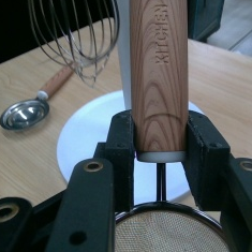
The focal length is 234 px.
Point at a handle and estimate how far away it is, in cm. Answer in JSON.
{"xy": [159, 64], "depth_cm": 9.4}
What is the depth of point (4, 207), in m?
0.058
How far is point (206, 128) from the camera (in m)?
0.089
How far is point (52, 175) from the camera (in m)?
0.285
